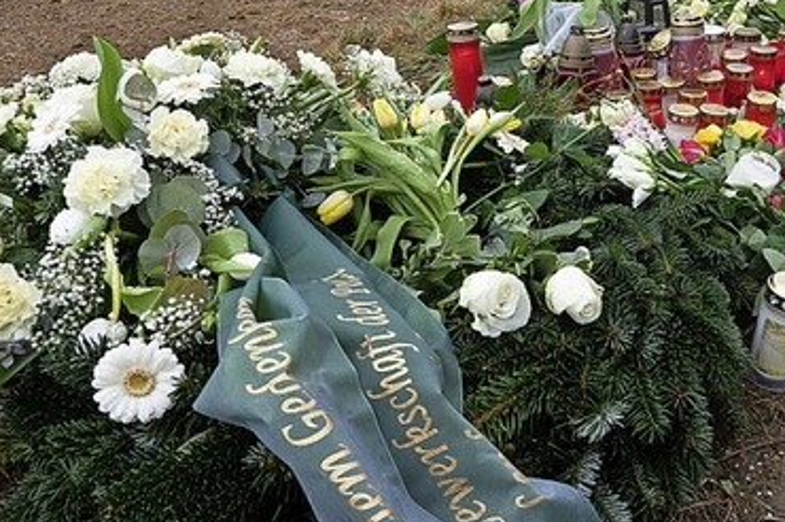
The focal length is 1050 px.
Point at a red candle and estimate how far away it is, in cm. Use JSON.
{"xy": [465, 62], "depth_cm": 151.6}
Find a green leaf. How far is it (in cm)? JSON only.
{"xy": [111, 92], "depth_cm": 103.9}
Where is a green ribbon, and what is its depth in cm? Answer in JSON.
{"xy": [425, 482], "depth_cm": 83.6}
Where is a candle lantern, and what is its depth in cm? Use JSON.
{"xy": [781, 329], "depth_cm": 101.3}
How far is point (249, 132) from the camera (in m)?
1.108
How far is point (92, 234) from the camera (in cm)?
97.4
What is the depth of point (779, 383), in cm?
104.6
